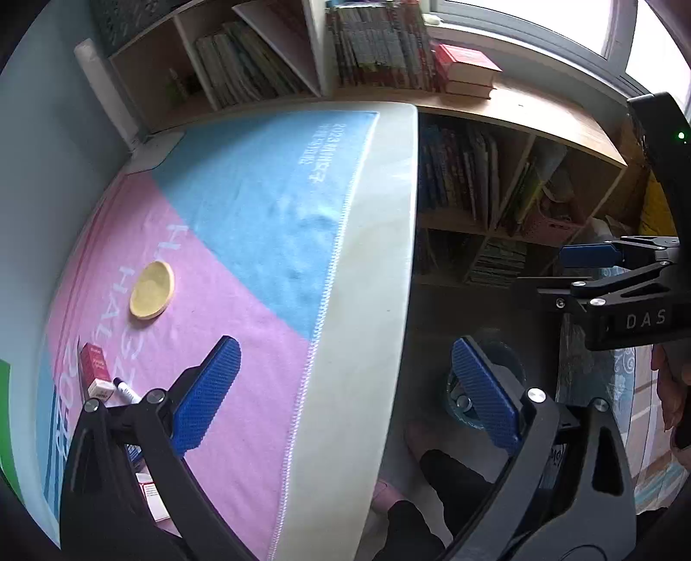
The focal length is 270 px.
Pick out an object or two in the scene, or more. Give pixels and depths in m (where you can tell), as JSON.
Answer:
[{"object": "bin", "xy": [514, 362], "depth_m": 0.616}, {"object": "black marker", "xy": [124, 390]}, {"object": "wooden bookshelf", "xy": [475, 180], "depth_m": 0.564}, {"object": "yellow round disc", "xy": [152, 291], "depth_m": 0.252}, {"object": "white table", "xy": [380, 267], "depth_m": 0.246}, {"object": "small red box", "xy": [94, 371]}]

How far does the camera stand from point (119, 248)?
30.9 cm

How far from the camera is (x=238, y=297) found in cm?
24.5

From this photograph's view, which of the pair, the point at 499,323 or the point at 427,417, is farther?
the point at 499,323

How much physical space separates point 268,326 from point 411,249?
0.503ft

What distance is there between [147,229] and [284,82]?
1.214 ft

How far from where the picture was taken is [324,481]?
0.531 feet

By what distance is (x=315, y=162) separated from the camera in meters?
0.32

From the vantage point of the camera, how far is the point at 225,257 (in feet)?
0.88

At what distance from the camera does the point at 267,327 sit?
22.8cm

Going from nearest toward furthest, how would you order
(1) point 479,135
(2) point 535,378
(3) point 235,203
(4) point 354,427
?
(4) point 354,427 → (3) point 235,203 → (1) point 479,135 → (2) point 535,378

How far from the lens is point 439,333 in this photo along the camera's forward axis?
943mm

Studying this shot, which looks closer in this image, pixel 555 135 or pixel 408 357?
pixel 555 135

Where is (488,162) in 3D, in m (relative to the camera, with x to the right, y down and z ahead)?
(0.307, -0.232, 0.488)

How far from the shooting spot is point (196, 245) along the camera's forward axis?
0.930ft

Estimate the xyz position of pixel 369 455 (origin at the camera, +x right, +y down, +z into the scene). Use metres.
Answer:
(0.018, 0.144, 0.171)

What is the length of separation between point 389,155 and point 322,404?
0.29 meters

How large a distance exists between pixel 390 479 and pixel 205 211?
0.95 meters
